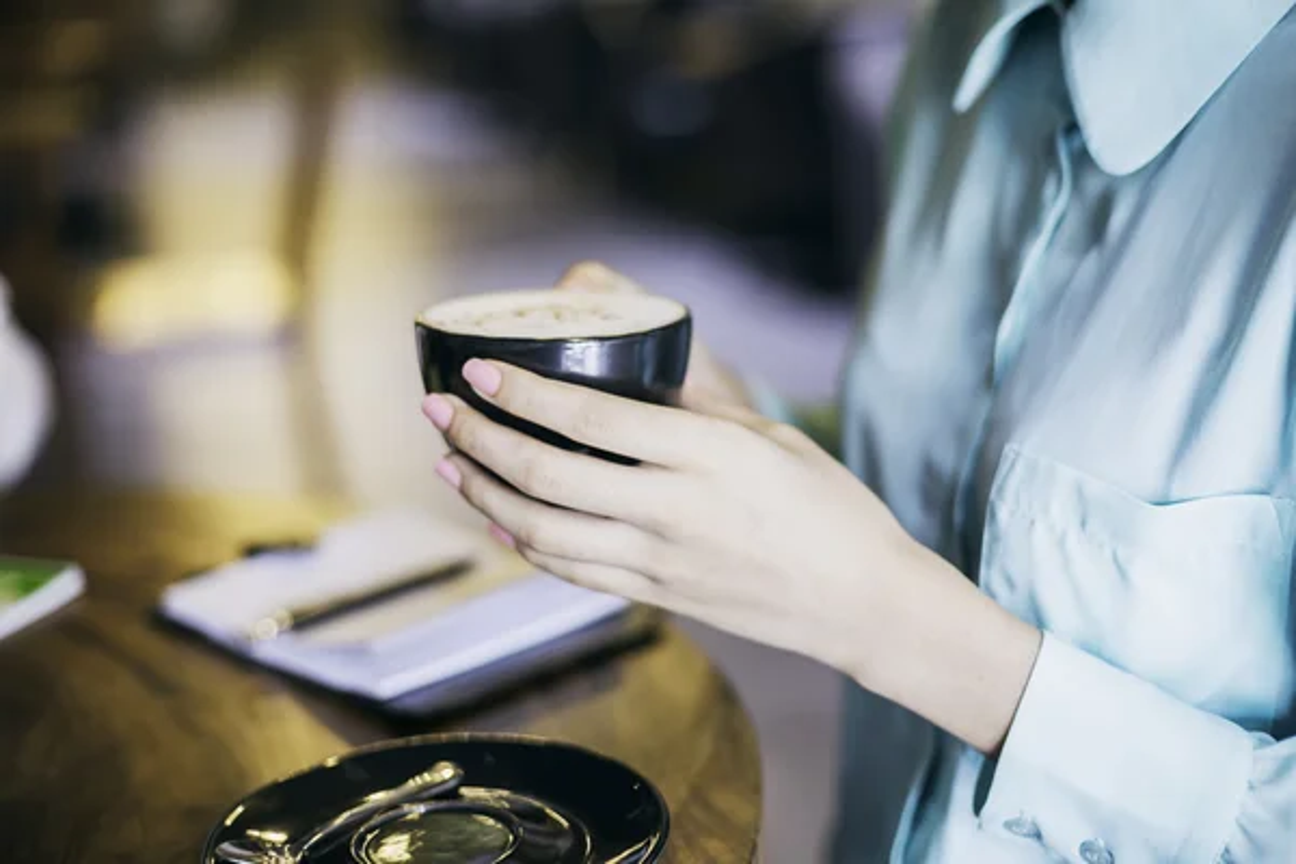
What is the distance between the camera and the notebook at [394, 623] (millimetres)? 880mm.
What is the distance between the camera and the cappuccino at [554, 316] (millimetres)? 778mm.
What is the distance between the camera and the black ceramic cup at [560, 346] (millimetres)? 710mm.
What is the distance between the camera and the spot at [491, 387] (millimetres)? 702mm.
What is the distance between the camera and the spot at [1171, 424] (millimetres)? 785mm.
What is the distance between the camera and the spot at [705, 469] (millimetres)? 697mm.
